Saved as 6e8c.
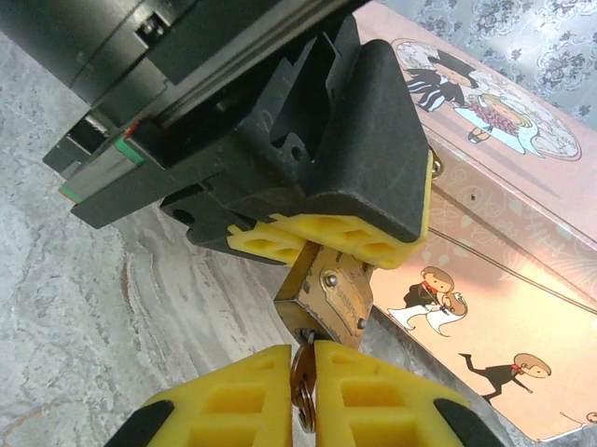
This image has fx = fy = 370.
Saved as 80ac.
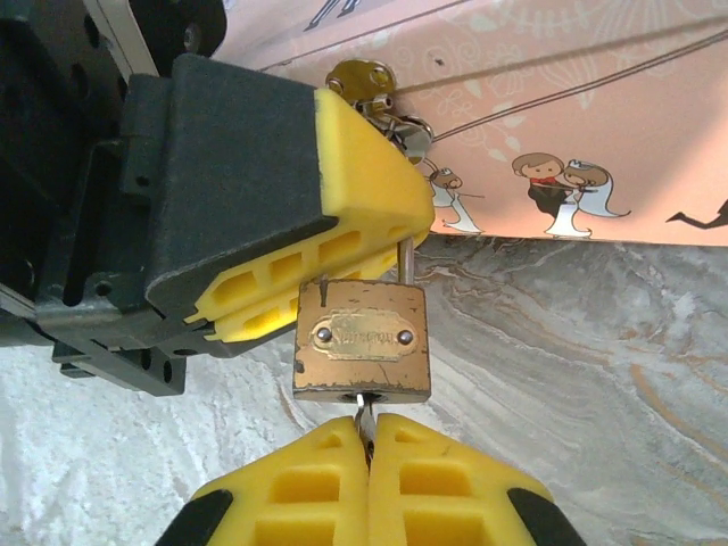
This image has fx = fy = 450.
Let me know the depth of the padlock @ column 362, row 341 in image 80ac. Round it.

9 centimetres.

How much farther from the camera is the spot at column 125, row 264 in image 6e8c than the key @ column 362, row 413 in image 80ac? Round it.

7 centimetres.

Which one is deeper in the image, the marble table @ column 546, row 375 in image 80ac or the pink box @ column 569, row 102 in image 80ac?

The marble table.

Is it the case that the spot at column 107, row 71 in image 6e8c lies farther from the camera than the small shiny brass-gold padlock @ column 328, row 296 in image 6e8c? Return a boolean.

False

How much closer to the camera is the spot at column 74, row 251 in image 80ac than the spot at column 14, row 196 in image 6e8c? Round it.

7 centimetres.

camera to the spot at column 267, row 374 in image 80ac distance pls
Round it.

20 centimetres.

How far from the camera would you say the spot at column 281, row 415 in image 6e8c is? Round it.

6 centimetres.

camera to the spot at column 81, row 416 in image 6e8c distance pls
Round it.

12 centimetres.

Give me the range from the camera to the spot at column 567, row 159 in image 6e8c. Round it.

17 centimetres.

